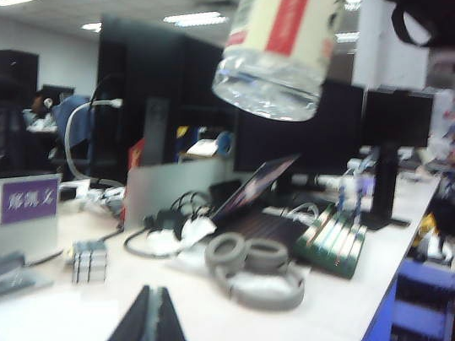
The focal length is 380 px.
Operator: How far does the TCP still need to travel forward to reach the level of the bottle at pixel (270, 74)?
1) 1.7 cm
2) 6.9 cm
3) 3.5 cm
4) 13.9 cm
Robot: 4
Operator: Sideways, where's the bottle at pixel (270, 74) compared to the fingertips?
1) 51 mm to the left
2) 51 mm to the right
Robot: 2
